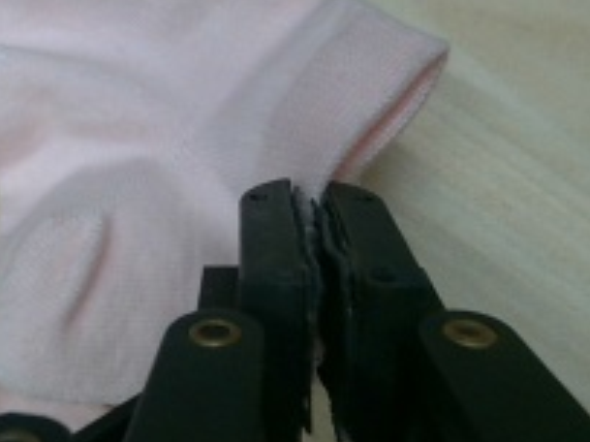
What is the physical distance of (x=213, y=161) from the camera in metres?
0.108

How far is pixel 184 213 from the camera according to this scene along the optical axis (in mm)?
105

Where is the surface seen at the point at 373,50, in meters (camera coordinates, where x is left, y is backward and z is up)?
(-0.012, -0.101, 0.027)

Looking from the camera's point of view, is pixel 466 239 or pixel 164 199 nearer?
pixel 164 199

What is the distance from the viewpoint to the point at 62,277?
10.0 centimetres

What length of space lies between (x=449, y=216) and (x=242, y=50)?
2.09 inches

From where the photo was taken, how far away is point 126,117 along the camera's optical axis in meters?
0.112

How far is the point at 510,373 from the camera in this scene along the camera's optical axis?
0.066 metres

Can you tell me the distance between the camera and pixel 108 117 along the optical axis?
0.369 feet

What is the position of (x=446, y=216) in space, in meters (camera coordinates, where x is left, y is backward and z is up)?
(-0.030, -0.130, 0.001)

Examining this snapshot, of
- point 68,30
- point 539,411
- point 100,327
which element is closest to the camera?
point 539,411

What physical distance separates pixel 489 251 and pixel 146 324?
6.9cm

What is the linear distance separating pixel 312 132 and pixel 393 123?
1.3 cm

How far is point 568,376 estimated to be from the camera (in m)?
0.124

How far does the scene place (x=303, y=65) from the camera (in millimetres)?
103

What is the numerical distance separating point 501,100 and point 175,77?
69mm

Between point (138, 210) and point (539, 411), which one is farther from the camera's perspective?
point (138, 210)

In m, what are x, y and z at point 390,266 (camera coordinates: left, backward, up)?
(-0.011, -0.077, -0.005)

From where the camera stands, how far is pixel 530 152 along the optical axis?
13.3cm

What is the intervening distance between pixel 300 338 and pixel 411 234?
0.059 meters

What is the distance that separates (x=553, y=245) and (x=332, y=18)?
0.064 meters

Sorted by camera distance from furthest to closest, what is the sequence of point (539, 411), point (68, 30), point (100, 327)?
1. point (68, 30)
2. point (100, 327)
3. point (539, 411)
